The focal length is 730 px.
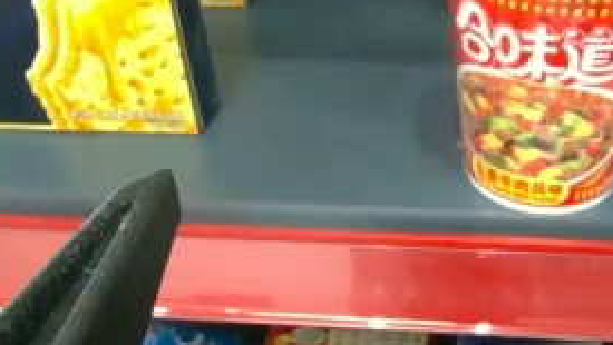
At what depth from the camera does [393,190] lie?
0.297m

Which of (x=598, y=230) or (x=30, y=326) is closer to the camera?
(x=30, y=326)

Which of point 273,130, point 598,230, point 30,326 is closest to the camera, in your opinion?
point 30,326

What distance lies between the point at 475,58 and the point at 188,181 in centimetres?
13.0

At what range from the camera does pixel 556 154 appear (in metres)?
0.262

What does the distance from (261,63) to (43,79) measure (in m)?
0.107

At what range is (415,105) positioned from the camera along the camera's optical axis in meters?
0.349

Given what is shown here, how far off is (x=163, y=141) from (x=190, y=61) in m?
0.039

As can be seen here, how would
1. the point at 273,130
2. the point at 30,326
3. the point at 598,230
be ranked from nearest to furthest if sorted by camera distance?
1. the point at 30,326
2. the point at 598,230
3. the point at 273,130

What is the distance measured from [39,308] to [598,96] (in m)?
0.206

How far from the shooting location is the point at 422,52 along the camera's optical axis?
1.288 ft

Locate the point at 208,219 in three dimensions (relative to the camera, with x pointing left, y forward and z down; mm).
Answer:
(38, 299, 19)

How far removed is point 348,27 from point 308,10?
3.3 centimetres

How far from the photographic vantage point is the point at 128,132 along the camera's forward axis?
13.53 inches

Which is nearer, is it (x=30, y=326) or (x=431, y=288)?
(x=30, y=326)

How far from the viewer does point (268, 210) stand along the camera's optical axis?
0.964 ft

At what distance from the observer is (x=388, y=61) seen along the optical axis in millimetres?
385

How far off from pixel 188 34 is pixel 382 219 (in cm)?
11.4

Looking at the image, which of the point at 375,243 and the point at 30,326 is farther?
the point at 375,243

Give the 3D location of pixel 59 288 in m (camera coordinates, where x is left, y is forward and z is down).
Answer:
(0.032, 0.101, 0.016)

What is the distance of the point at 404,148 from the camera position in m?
0.320

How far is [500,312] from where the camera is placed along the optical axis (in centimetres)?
28.3

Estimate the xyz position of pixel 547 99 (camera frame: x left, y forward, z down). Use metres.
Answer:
(-0.084, 0.249, -0.026)
